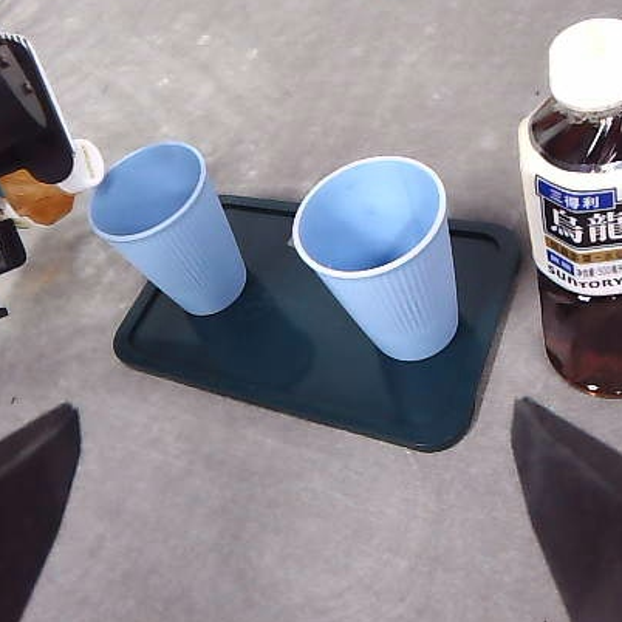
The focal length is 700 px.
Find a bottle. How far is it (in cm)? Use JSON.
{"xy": [604, 146], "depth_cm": 25.0}
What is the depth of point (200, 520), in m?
0.411
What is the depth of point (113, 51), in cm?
78.9
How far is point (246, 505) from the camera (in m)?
0.407
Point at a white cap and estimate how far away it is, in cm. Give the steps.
Pixel: (598, 56)
Edge pixels: (596, 19), (596, 110)
Apparent span = 110 − 19 = 91 px
Real span ≈ 3.2 cm
Distance = focal length × real span ÷ apparent span = 700 × 3.2 ÷ 91 = 24.6 cm
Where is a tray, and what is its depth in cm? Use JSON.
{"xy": [285, 350], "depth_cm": 45.8}
